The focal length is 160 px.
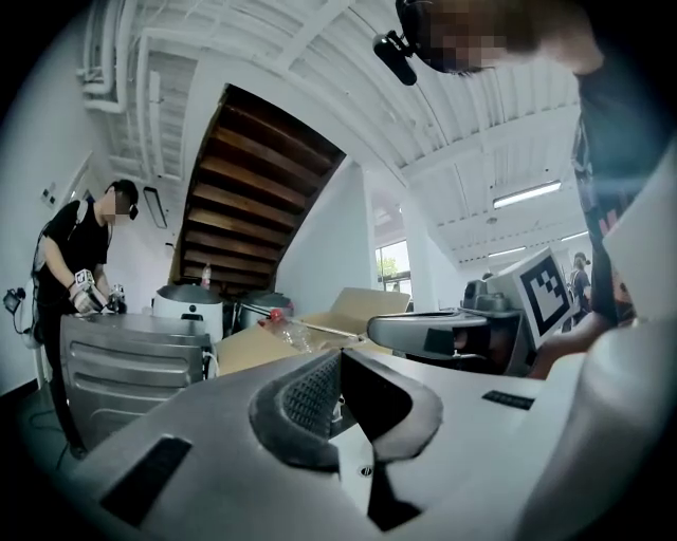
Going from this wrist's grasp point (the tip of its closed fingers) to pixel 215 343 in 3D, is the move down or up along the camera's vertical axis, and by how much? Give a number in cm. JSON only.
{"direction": "down", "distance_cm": 30.8}

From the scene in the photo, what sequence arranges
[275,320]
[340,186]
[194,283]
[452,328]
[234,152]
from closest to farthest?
[452,328], [275,320], [194,283], [234,152], [340,186]

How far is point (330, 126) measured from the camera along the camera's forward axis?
1.05 meters

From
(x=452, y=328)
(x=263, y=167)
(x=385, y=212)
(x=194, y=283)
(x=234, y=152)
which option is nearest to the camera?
(x=452, y=328)

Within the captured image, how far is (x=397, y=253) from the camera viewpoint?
4.25 m

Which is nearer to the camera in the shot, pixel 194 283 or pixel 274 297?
pixel 194 283

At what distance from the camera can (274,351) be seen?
51.0cm

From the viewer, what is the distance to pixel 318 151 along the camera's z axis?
1374mm

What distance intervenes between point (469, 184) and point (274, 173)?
2617 mm

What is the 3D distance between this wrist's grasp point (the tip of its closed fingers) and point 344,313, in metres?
1.03

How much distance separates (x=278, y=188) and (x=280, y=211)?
0.29m

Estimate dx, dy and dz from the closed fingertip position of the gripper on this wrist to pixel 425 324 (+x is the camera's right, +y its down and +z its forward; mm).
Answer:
(60, -9, 4)

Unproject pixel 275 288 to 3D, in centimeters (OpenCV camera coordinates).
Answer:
(-98.1, 30.0, 230.5)

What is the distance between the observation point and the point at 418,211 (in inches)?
69.96

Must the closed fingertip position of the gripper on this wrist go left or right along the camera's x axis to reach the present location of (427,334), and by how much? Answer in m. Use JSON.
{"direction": "right", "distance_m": 0.061}

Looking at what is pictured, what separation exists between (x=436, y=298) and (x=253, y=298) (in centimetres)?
185.1

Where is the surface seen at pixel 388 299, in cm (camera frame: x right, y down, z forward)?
(31.3, 19.7, 99.6)

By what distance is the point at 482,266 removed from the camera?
14.773ft

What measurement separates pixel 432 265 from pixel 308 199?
1617 millimetres

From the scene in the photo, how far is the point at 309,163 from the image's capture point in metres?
1.46

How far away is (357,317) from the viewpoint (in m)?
1.02

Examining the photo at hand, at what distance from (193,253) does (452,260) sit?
596.2 centimetres

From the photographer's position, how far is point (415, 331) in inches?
4.64

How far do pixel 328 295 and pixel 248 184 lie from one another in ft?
4.38

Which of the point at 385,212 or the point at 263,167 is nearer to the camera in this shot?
the point at 263,167

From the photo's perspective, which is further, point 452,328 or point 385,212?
point 385,212

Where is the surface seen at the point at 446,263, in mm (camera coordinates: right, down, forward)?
(3956, -209, 5282)
